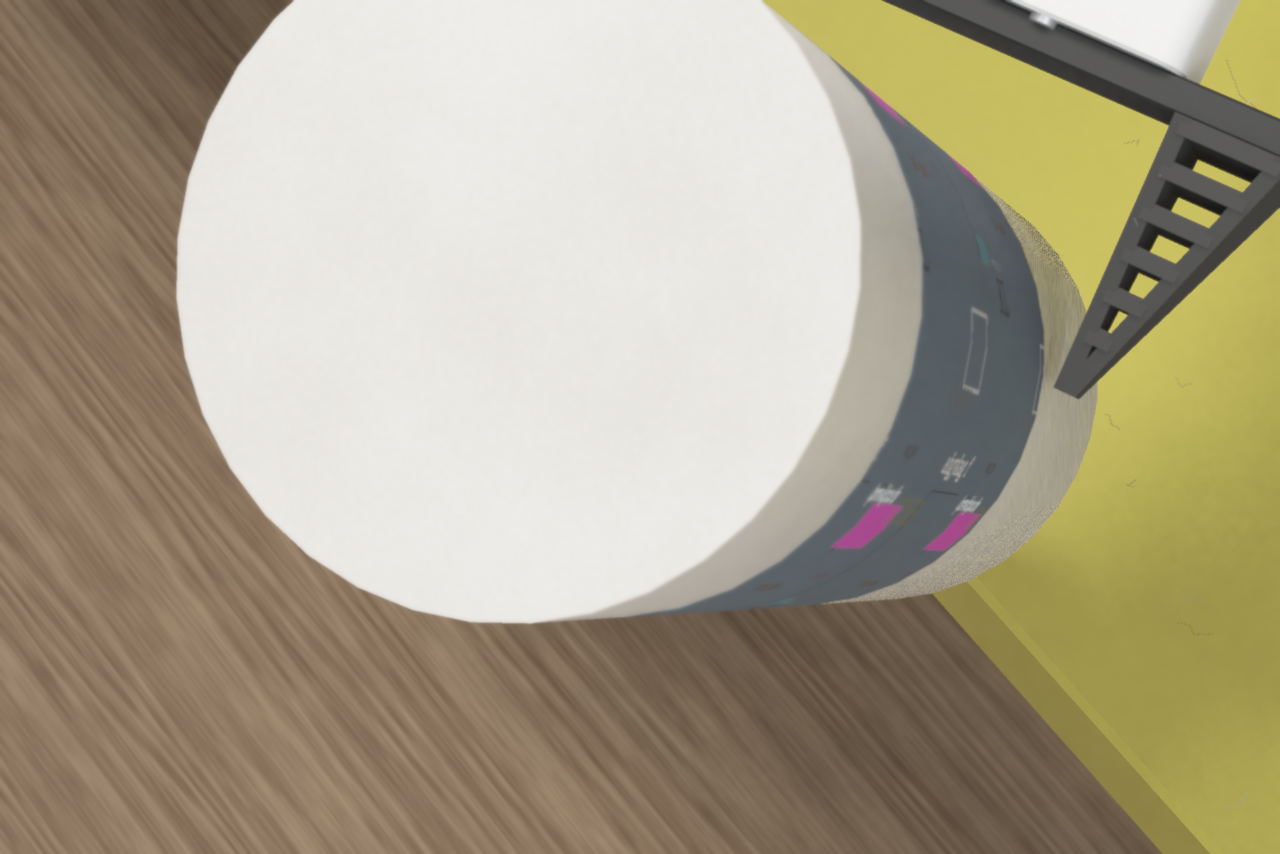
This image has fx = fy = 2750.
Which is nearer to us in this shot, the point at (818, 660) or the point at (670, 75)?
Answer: point at (670, 75)
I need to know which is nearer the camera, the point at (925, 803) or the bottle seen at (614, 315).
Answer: bottle seen at (614, 315)
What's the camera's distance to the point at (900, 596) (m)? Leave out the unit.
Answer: 0.534
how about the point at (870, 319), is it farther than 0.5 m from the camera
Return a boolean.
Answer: False
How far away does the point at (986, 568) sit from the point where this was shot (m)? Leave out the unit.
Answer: 0.545
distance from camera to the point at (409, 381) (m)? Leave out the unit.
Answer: 0.338
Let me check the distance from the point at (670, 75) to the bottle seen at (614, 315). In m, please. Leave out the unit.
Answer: 0.030
